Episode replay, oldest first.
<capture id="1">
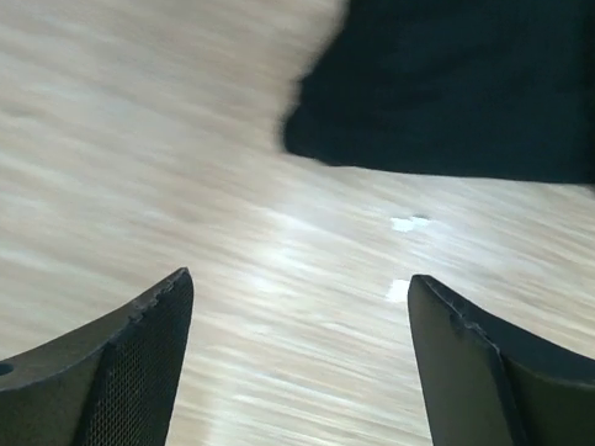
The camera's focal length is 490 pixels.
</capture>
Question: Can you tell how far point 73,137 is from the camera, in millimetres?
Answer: 252

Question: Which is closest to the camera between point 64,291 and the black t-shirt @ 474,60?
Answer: black t-shirt @ 474,60

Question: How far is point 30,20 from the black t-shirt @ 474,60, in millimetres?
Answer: 216

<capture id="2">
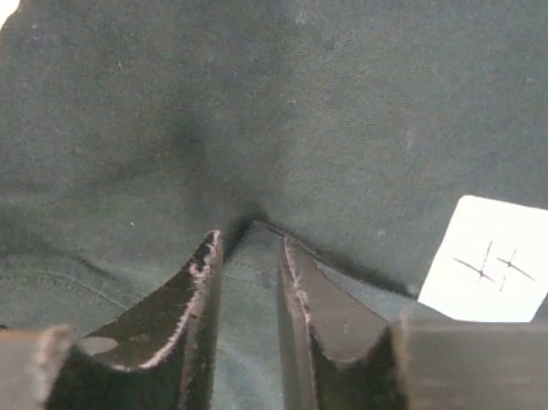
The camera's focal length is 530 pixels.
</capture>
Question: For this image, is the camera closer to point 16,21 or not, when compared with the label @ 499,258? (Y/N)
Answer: Y.

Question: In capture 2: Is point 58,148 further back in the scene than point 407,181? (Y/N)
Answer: N.

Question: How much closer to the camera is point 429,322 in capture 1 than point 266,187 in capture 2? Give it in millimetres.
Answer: 33

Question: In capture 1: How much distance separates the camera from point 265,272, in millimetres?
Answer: 279

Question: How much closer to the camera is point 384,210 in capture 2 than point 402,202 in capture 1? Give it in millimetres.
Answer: 95

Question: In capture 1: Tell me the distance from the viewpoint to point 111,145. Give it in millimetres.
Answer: 253

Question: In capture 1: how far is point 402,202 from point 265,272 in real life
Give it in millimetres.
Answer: 87

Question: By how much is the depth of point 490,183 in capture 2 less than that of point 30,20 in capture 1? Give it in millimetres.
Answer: 59

